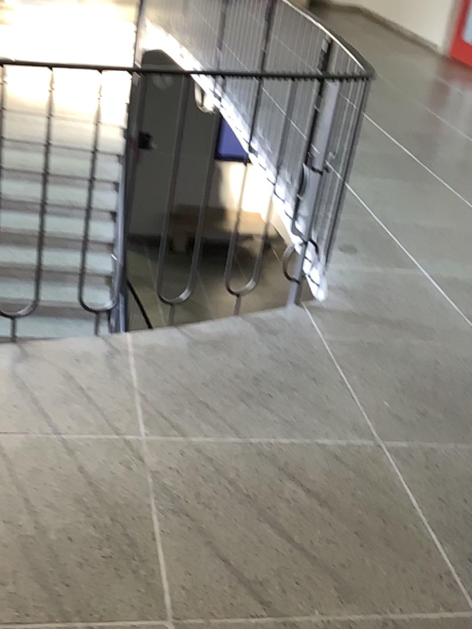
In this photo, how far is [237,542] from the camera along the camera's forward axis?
224 cm

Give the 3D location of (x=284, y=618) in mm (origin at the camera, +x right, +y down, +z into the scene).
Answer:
(107, 675, 2033)

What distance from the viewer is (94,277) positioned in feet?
9.71

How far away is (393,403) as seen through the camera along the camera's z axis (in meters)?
2.95

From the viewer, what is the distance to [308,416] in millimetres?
2809

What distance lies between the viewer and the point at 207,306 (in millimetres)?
3307

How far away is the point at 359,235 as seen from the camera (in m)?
4.38

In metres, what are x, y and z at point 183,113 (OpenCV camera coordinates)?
(-0.17, -0.65, 2.87)

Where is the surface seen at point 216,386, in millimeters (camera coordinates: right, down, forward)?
(-61, 229, 2873)

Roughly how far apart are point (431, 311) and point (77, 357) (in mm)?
1536

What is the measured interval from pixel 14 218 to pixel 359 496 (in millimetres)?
1327

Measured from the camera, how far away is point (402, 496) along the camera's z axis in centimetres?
251

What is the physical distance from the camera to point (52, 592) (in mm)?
1989

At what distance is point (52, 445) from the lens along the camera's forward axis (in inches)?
96.7
